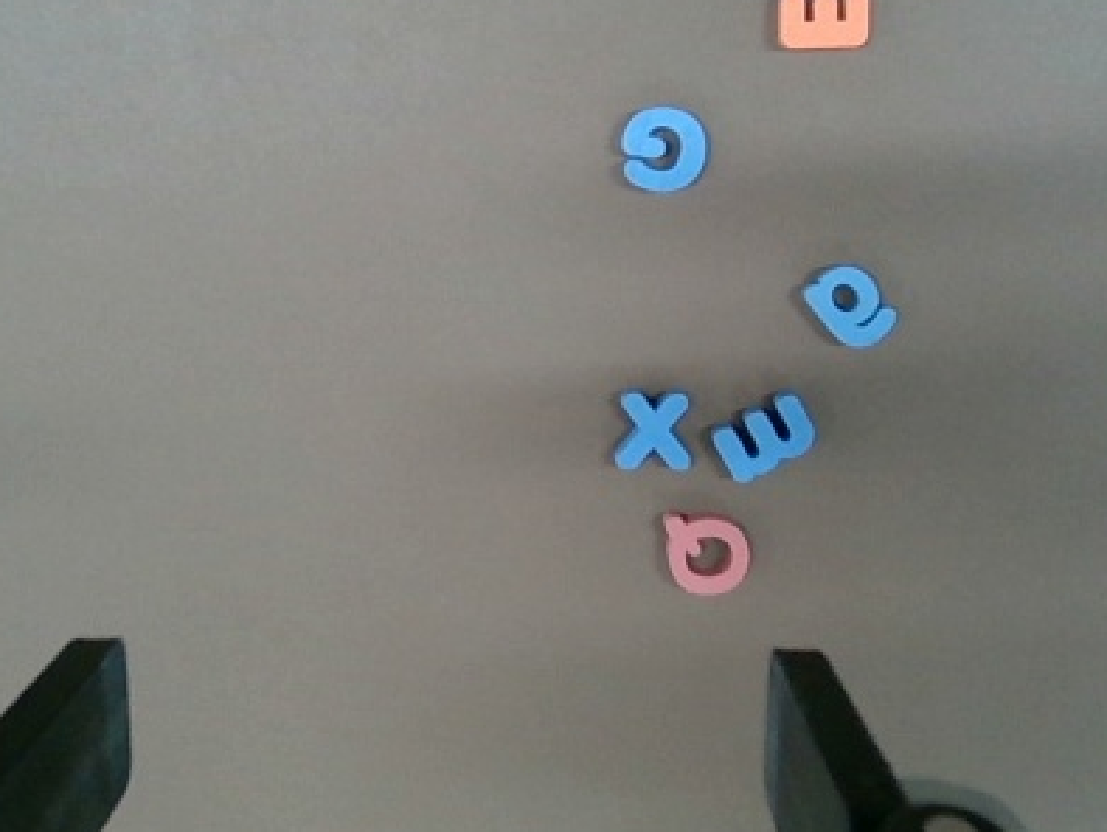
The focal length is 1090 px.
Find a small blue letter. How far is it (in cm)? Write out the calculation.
Position in the image: (661, 139)
Opposite edges: (622, 150), (706, 150)
Apparent span = 706 - 622 = 84 px
Physical span ≈ 3.2 cm
Distance from the camera = focal length × physical span / apparent span = 1090 × 3.2 / 84 = 41.5 cm
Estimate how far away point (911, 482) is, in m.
0.437
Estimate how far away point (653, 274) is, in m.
0.424
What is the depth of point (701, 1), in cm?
40.6
